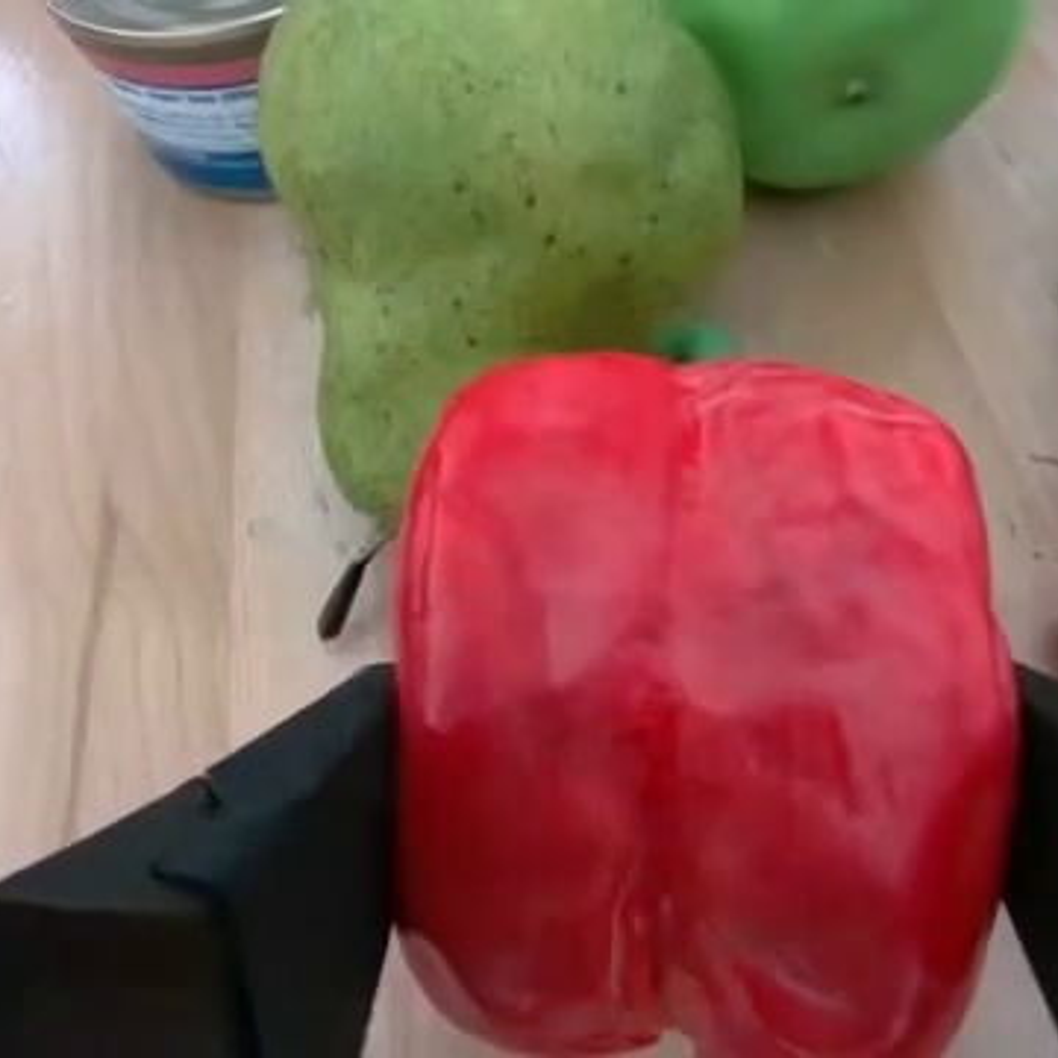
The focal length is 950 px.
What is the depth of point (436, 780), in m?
0.088
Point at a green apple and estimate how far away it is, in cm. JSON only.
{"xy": [841, 72], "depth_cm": 15.8}
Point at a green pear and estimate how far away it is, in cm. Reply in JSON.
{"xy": [501, 177], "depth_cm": 13.3}
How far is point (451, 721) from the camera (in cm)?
8.7
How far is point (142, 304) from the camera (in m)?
0.206
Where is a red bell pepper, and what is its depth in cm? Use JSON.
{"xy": [697, 692], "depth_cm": 8.6}
